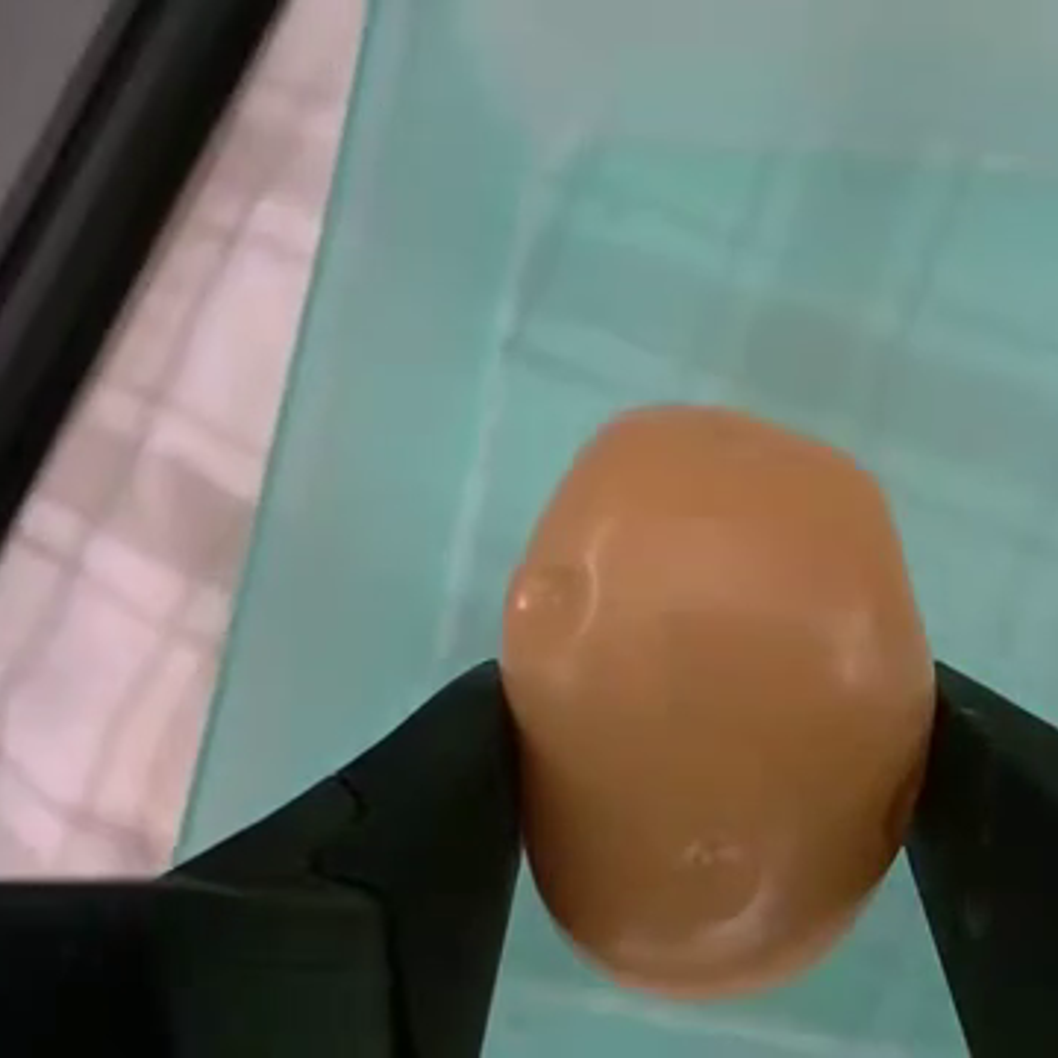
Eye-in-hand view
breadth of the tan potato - 4.0 cm
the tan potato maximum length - 5.7 cm
